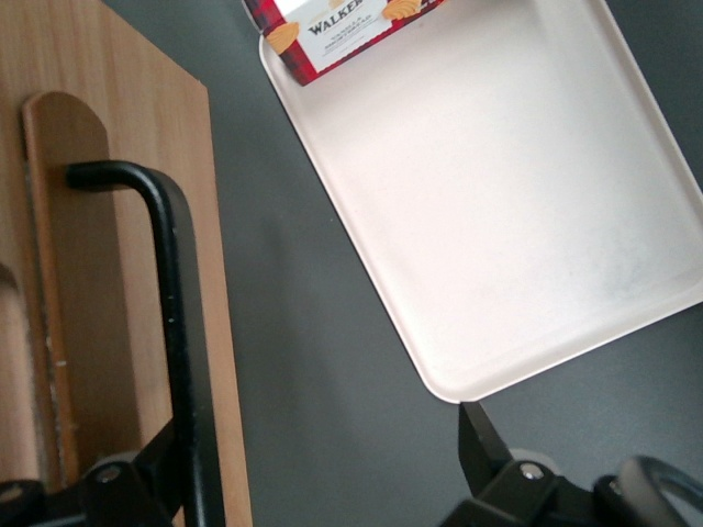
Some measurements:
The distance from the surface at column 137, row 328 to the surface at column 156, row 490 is three inches.
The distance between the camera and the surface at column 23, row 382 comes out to five inches.
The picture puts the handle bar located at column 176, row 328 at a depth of five inches.
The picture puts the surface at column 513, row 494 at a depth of three inches.
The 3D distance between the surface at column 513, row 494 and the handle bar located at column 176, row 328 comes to four inches.
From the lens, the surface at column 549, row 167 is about fourteen inches away.
